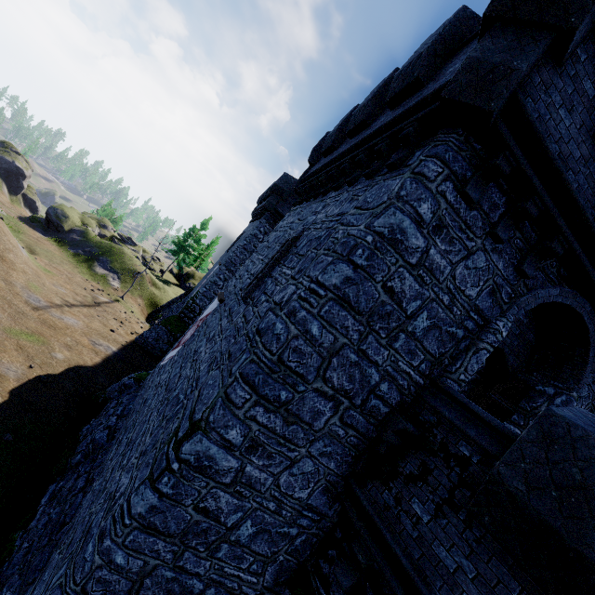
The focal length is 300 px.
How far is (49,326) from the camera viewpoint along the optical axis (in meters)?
16.6

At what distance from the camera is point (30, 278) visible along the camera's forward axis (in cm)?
1944

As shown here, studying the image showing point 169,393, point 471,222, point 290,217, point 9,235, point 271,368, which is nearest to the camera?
point 271,368

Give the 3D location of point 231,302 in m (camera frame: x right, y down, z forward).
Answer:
(-2.16, 0.17, 9.80)

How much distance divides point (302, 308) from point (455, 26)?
22.7 ft

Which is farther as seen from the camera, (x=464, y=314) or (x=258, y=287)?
(x=258, y=287)

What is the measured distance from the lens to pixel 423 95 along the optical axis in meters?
6.01

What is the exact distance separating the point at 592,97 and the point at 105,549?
10.9 meters

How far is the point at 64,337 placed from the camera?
16719 millimetres

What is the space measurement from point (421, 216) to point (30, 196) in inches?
2442

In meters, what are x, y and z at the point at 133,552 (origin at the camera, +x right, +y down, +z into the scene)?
(-2.72, 4.23, 4.93)

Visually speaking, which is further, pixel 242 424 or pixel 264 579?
pixel 264 579

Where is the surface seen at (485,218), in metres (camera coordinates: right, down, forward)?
(3.39, -1.42, 5.36)

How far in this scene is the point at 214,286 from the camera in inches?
938

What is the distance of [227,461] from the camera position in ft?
16.5

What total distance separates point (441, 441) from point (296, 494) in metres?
2.79

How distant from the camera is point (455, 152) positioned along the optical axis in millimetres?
4996

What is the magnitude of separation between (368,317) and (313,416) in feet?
6.56

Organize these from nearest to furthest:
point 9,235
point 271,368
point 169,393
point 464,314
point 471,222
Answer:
point 271,368, point 471,222, point 464,314, point 169,393, point 9,235

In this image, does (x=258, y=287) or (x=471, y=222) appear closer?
(x=471, y=222)

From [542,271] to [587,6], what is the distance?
403 cm

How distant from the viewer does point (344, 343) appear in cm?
514

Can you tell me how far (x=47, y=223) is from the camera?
3338 centimetres
